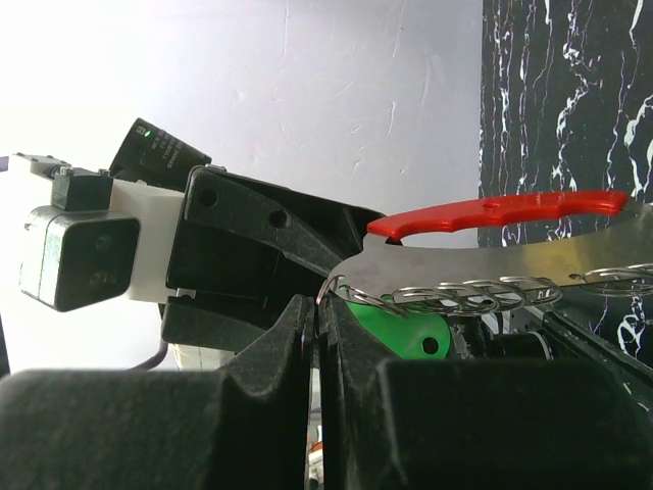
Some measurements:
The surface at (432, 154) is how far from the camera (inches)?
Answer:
It's 28.0 in away.
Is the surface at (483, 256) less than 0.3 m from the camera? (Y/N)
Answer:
Y
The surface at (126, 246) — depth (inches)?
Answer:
Close to 7.1 in.
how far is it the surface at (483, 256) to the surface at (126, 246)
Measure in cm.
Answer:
Just about 15.4 cm.
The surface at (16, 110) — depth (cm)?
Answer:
Its depth is about 72.6 cm.
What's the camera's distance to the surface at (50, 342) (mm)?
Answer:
Approximately 791 mm.
